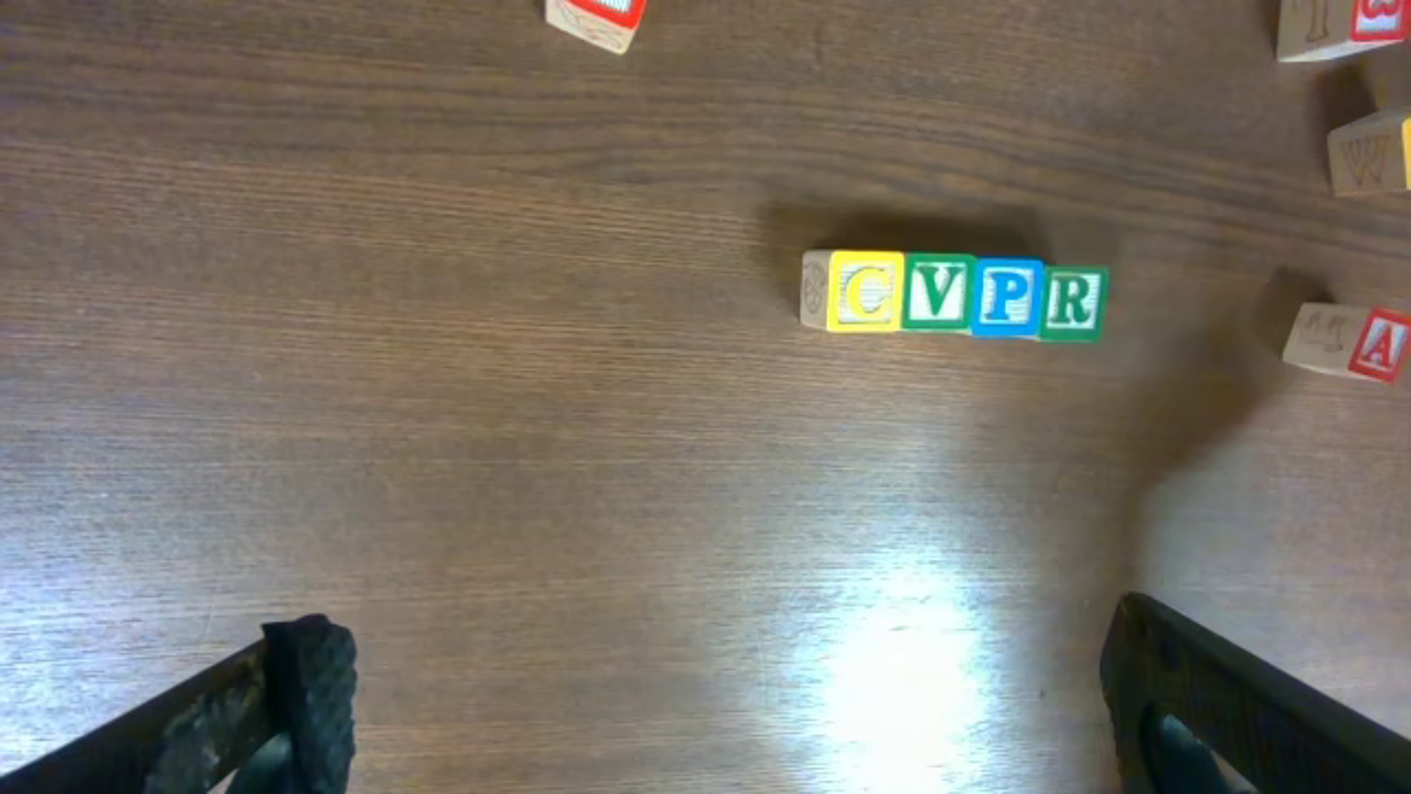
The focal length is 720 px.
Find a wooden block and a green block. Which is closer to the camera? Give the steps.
Wooden block: pixel (1370, 144), depth ≈ 31.9 cm
Green block: pixel (938, 272), depth ≈ 27.3 cm
Compare the depths: 27.3 < 31.9
Closer to the camera: green block
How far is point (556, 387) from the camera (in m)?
0.281
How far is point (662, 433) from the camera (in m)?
0.294
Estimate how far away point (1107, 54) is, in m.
0.303
